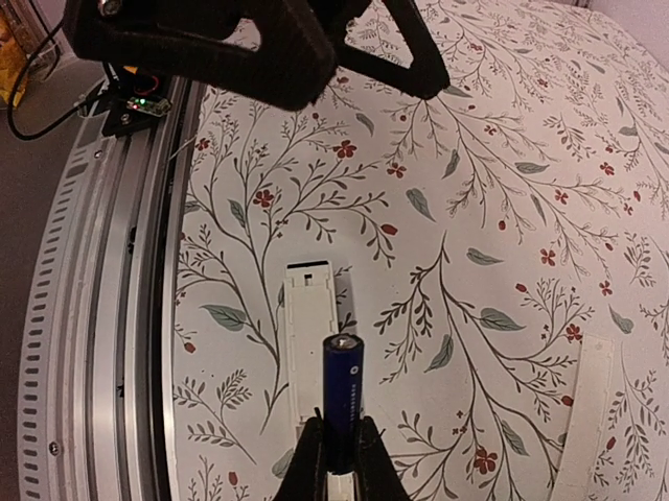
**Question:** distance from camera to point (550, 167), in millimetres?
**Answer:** 265

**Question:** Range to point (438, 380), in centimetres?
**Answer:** 19.5

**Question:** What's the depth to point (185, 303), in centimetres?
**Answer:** 22.6

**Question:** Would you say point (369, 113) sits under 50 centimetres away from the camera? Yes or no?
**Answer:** yes

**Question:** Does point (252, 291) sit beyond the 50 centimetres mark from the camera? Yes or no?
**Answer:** no

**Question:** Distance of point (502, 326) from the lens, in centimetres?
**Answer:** 20.7

